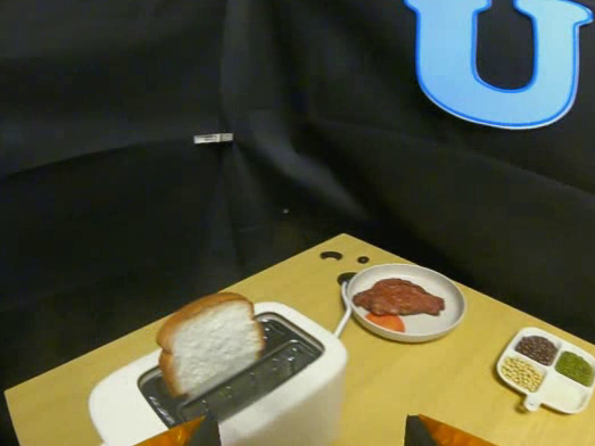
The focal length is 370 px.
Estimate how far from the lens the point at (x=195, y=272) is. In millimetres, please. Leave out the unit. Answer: 1052
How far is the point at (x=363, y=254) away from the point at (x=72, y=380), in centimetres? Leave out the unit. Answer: 63.6
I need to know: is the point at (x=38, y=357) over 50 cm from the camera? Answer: Yes
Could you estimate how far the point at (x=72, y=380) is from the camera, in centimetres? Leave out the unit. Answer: 43.0
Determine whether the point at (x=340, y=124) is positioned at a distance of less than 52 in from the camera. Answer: Yes
